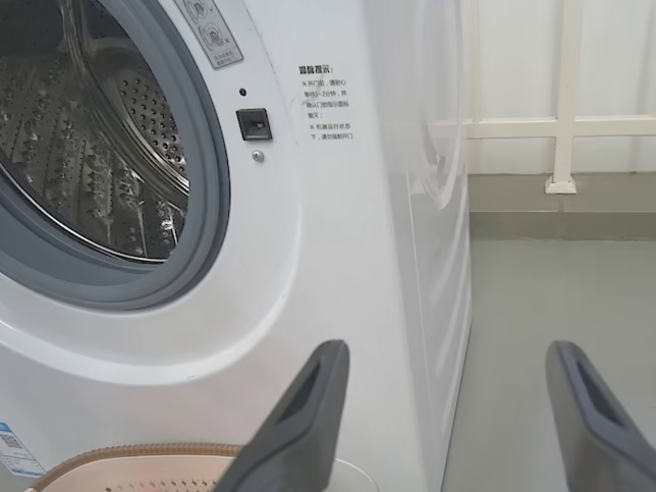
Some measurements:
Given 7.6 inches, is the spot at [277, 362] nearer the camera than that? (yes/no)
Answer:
no
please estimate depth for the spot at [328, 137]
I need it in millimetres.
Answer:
324 millimetres
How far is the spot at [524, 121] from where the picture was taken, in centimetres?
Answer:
96.0 centimetres
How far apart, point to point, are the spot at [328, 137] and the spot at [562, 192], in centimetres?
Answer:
82.3 centimetres
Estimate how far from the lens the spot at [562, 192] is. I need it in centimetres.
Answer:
98.3 centimetres
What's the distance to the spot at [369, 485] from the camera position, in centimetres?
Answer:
48.2 centimetres
